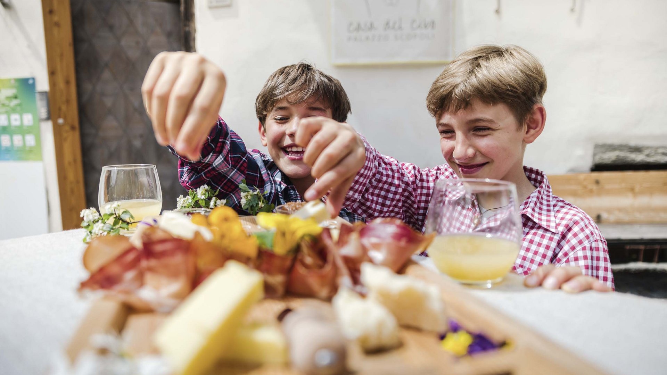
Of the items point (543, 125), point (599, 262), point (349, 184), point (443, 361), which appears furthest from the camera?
point (543, 125)

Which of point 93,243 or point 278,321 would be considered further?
point 93,243

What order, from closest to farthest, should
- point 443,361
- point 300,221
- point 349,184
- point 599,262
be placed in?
point 443,361 < point 300,221 < point 349,184 < point 599,262

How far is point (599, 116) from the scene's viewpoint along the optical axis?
6.72 feet

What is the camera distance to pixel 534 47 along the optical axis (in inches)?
78.5

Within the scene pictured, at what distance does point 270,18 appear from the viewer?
2.06m

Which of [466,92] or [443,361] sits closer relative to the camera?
[443,361]

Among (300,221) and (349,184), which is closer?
(300,221)

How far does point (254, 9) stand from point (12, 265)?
5.60 ft

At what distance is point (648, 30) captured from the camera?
1.97 metres

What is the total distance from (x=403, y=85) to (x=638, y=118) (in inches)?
45.5

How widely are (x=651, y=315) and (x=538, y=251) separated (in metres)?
0.58

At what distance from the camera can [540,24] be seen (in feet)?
6.49

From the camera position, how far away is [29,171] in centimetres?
263

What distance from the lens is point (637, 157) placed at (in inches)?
80.7

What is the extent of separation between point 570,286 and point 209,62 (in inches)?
25.7

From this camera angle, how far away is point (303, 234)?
0.55 meters

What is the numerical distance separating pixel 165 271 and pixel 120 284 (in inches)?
2.3

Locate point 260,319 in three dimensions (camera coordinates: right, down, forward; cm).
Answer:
(-8, 14, 46)

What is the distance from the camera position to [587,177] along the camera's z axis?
204 centimetres

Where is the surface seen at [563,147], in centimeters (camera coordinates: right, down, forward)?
(114, -20, 207)

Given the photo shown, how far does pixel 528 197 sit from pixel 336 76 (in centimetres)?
117

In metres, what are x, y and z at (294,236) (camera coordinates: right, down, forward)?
(-0.05, 0.06, 0.54)
